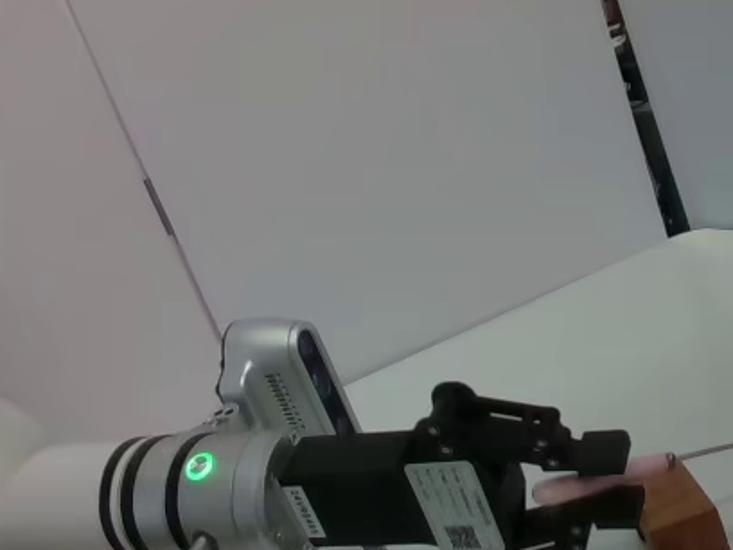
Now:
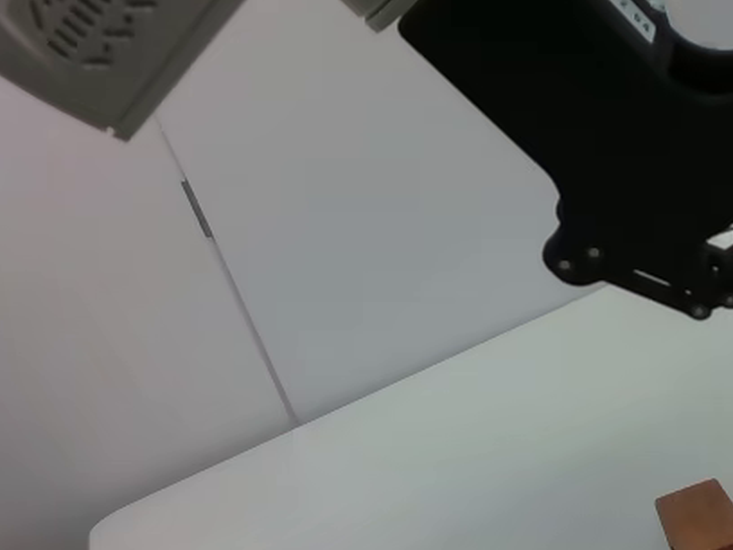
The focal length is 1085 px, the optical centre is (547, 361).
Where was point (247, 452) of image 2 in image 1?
hidden
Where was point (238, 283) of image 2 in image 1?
[199, 280]
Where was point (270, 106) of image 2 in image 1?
[231, 105]
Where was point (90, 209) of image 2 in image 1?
[50, 205]
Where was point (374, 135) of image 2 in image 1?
[335, 134]
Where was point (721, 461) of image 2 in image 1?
[680, 444]
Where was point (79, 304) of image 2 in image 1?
[39, 300]
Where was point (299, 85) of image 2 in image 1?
[260, 84]
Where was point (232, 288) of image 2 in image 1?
[193, 285]
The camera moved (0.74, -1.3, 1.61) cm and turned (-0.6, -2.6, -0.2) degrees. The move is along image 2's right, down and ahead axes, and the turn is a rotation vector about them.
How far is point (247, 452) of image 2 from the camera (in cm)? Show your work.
Match in image 1: hidden, so can't triangulate
Depth ≈ 85.0 cm
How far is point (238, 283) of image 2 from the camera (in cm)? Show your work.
Match in image 1: (199, 280)
Lens distortion: small
With the camera's turn undone = (199, 280) rotated by (0.6, 2.6, 0.2) degrees = (253, 269)
Shift in x = 253 - 238 = 15 px
Pixels from centre = 253 - 547 = -294 px
Depth = (focal length · move right - pixels from centre · move ahead) / shift = (1085 · 0.74 - (-294) · 1.61) / 15 = (802.9 - (-473.34)) / 15 = 1276.24 / 15 = 85.1 cm
